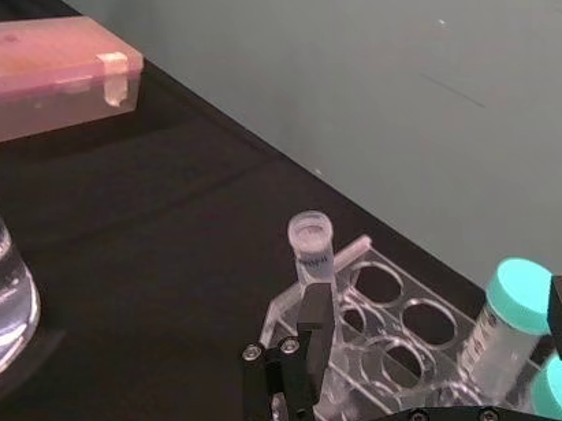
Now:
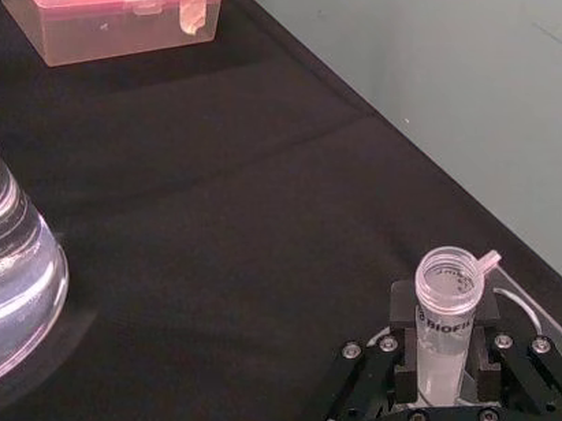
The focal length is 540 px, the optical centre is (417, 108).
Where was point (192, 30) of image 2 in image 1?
[116, 103]
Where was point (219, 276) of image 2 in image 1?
[162, 292]
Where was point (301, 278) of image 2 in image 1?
[231, 286]
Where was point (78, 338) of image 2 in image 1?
[50, 348]
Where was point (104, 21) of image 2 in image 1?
[38, 101]
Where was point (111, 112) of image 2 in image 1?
[51, 176]
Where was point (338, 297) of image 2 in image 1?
[262, 297]
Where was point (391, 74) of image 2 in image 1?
[300, 131]
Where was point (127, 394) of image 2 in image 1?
[97, 382]
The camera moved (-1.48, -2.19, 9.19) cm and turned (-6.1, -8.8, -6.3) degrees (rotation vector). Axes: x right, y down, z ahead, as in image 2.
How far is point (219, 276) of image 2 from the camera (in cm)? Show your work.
In image 1: (162, 292)
Lens distortion: small
Without the rotation = (162, 292) rotated by (6.1, 8.8, 6.3) degrees = (249, 199)
Shift in y = 199 - 276 = -77 px
Pixels from centre = 199 - 108 = 91 px
Depth = (focal length · move down - pixels from centre · move ahead) / shift = (540 · (-2.19) - 91 · 9.19) / (-77) = (-1182.6 - 836.29) / (-77) = -2018.89 / (-77) = 26.2 cm
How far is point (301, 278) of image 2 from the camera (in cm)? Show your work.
In image 1: (231, 286)
Lens distortion: small
Without the rotation = (231, 286) rotated by (6.1, 8.8, 6.3) degrees = (309, 203)
Shift in y = 203 - 278 = -75 px
Pixels from centre = 203 - 108 = 95 px
Depth = (focal length · move down - pixels from centre · move ahead) / shift = (540 · (-2.19) - 95 · 9.19) / (-75) = (-1182.6 - 873.05) / (-75) = -2055.65 / (-75) = 27.4 cm
